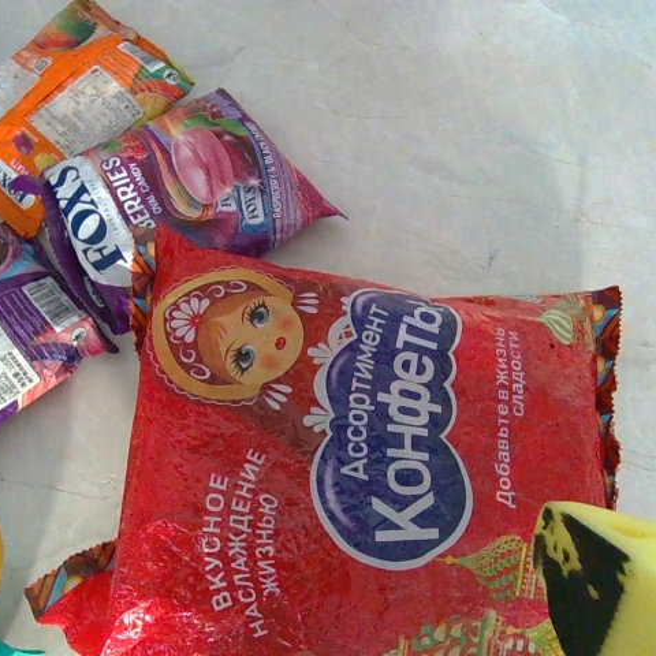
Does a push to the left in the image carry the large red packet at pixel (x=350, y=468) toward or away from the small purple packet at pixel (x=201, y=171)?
Toward.
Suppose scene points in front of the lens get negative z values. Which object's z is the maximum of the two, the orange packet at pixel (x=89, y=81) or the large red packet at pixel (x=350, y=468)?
The large red packet.
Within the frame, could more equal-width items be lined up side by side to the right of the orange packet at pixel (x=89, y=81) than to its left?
Yes.
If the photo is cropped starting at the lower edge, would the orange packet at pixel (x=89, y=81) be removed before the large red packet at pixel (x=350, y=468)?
No.
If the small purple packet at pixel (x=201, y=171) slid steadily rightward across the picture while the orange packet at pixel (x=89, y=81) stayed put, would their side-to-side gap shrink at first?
No.
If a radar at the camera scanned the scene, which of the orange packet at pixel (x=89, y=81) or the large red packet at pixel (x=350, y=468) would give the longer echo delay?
The orange packet.
